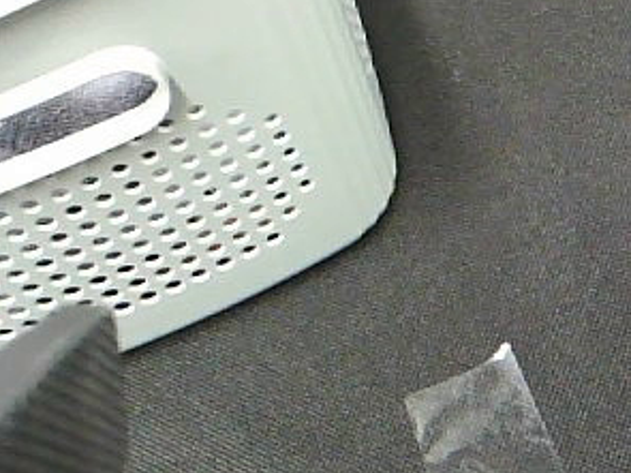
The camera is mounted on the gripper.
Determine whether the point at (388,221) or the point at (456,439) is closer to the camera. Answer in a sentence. Measured from the camera, the closer of the point at (388,221) and the point at (456,439) is the point at (456,439).
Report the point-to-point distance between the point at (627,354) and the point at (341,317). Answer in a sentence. The vector from the point at (627,354) to the point at (341,317) has a length of 115mm.
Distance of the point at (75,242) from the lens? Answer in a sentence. The camera is separated from the point at (75,242) by 385mm.
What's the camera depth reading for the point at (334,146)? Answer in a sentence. Relative to the camera, the point at (334,146) sits at a depth of 395mm.
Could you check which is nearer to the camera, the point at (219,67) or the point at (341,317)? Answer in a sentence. Of the point at (219,67) and the point at (341,317), nearest the camera position is the point at (219,67).
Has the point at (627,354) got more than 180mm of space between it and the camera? Yes
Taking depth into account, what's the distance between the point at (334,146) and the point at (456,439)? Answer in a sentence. Going straight from the point at (334,146) to the point at (456,439) covers 115mm.
